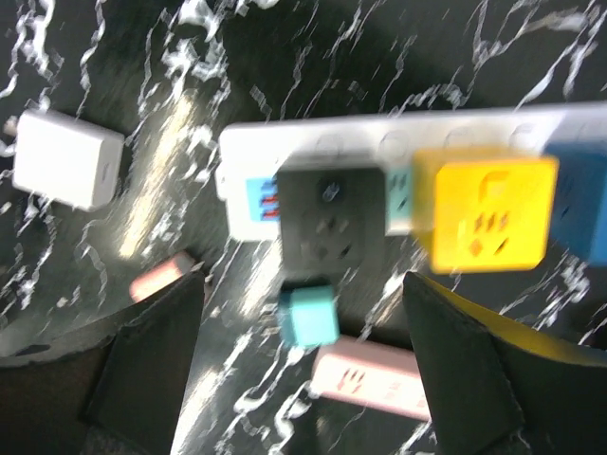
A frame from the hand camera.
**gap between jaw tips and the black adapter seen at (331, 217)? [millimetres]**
56 millimetres

